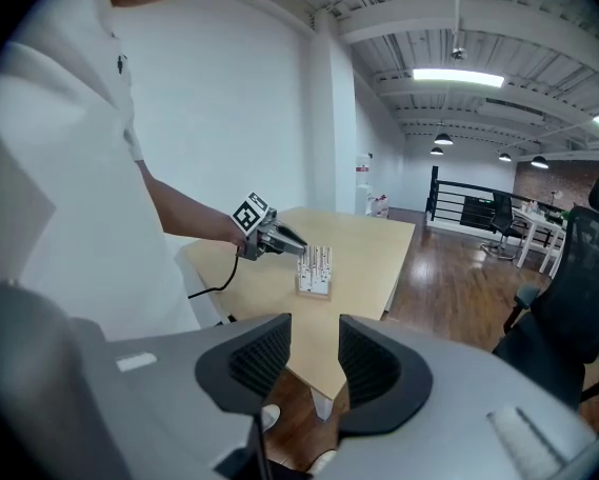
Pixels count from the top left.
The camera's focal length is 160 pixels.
Input: the depth at pixel (x=180, y=224) (mm)?
Output: ~318 millimetres
Input: how much further back is pixel (x=435, y=195) compared to pixel (x=190, y=278)
I need it in mm.
Output: ~1560 millimetres
Input: Along the viewing direction, how far away is pixel (x=346, y=303) (mm)?
Output: ~368 millimetres
